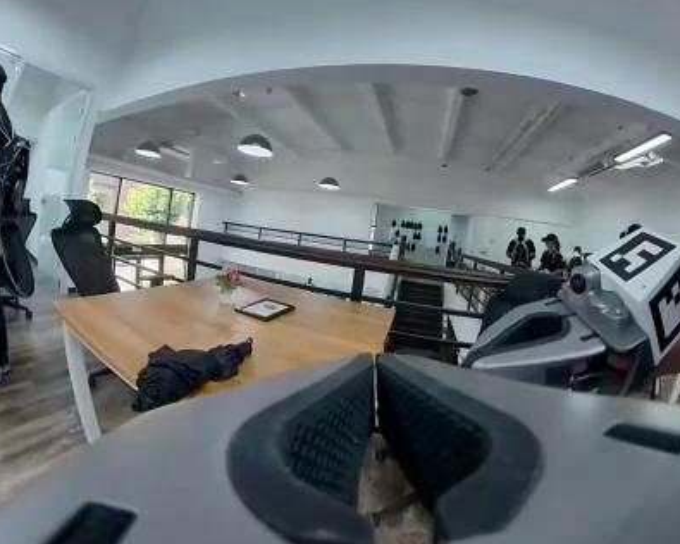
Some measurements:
The extra depth of pixel (426, 162) over pixel (551, 145) is two hundred sixteen centimetres.
In the depth comparison of pixel (352, 221) and pixel (439, 31), the closer one is pixel (439, 31).
The distance from pixel (439, 31) to pixel (426, 162) is five hundred fifteen centimetres.
The real-world distance between pixel (593, 281) and pixel (314, 66) is approximately one hundred eighty centimetres.
Pixel (314, 66) is at a depth of one hundred thirty-three centimetres.
Checking pixel (405, 18) against pixel (593, 281), the farther from the camera turns out to be pixel (405, 18).
The 3D distance between pixel (405, 18) and pixel (551, 145) comes to four hundred fifty-four centimetres.
